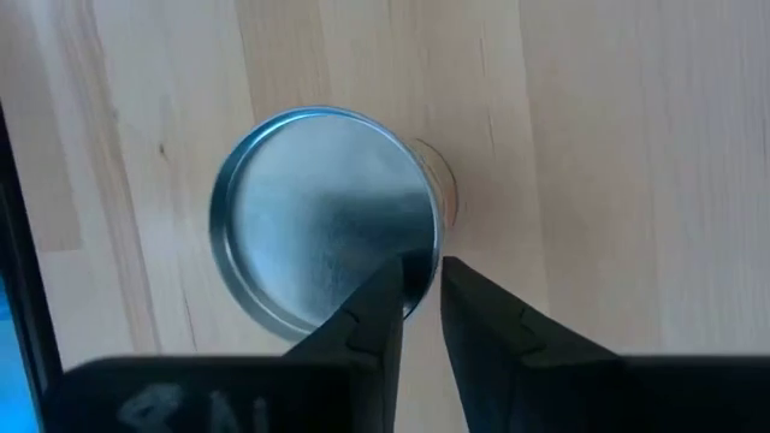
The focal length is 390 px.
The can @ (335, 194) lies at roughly 5 in from the camera.
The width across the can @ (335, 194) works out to 3 in.
